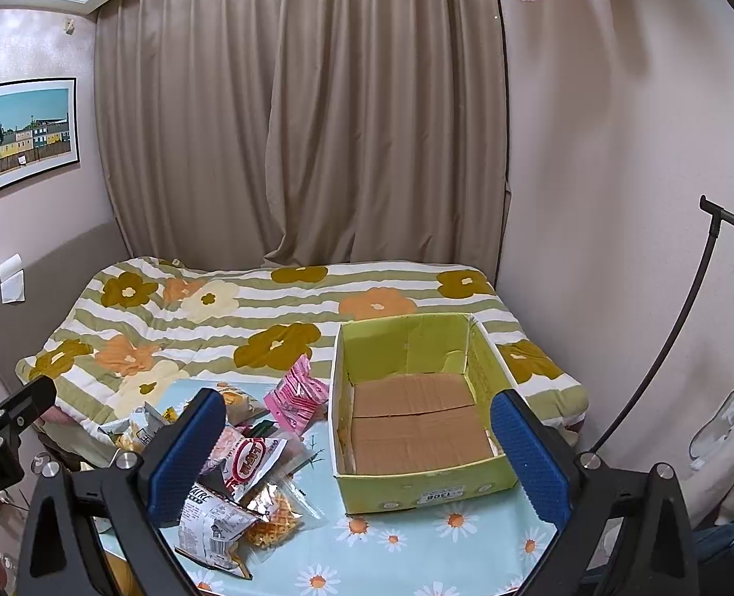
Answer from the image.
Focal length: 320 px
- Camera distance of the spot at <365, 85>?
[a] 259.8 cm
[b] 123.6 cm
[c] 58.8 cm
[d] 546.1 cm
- [b]
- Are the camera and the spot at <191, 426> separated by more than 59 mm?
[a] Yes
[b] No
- [a]
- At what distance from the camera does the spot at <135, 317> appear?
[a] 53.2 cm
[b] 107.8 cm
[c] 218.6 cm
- [b]
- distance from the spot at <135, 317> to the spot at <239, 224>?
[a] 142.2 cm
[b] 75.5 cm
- [b]
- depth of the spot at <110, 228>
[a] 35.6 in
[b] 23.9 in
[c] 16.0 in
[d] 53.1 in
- [d]
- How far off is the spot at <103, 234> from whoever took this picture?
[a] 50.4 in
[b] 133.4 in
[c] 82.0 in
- [a]
